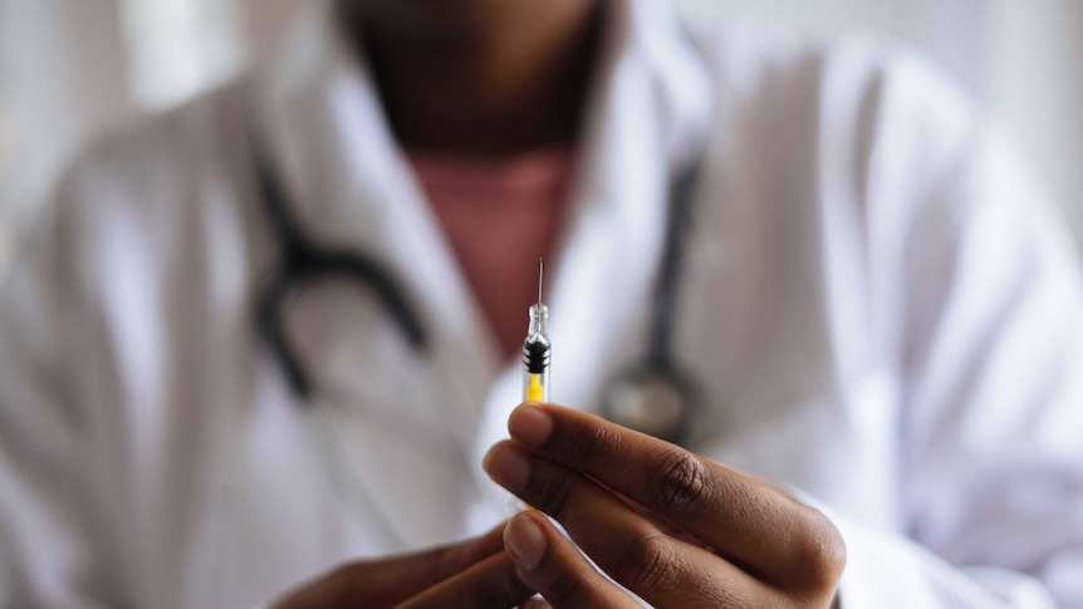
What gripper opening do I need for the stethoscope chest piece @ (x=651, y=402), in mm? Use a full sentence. A gripper closing on the stethoscope chest piece @ (x=651, y=402) needs an opening of about 40 millimetres.
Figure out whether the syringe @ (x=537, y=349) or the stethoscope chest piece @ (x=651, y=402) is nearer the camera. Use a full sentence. Between the stethoscope chest piece @ (x=651, y=402) and the syringe @ (x=537, y=349), the one that comes first in depth is the syringe.
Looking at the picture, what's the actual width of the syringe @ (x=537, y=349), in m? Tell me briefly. Measured across, the syringe @ (x=537, y=349) comes to 0.008 metres.
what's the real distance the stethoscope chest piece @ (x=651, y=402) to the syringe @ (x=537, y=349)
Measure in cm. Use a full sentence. As the crow flies, the stethoscope chest piece @ (x=651, y=402) to the syringe @ (x=537, y=349) is 21.3 centimetres.
